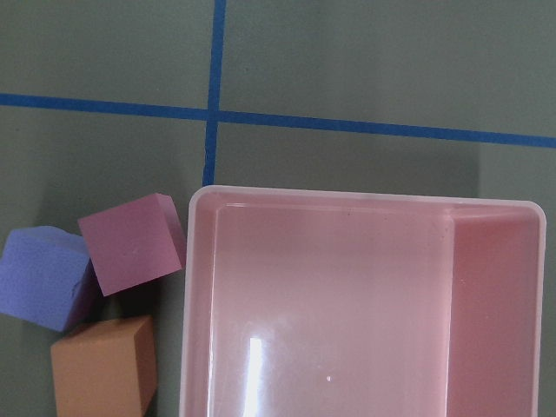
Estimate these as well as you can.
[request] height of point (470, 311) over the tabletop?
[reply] Point (470, 311) is 2.9 centimetres above the tabletop.
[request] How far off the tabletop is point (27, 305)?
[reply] Relative to the tabletop, the height of point (27, 305) is 5.8 centimetres.
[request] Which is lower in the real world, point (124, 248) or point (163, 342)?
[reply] The one that's lower is point (163, 342).
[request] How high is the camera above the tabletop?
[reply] The camera is 36.5 centimetres above the tabletop.
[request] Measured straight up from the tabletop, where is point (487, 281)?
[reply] Measured up from the tabletop, point (487, 281) is at 4.8 centimetres.
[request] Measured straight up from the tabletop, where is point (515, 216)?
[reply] Measured up from the tabletop, point (515, 216) is at 8.0 centimetres.
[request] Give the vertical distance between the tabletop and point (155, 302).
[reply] Measured up from the tabletop, point (155, 302) is at 0.0 centimetres.
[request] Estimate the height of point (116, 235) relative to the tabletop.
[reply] Measured up from the tabletop, point (116, 235) is at 5.8 centimetres.
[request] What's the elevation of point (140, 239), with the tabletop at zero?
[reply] Point (140, 239) is 5.8 centimetres above the tabletop.
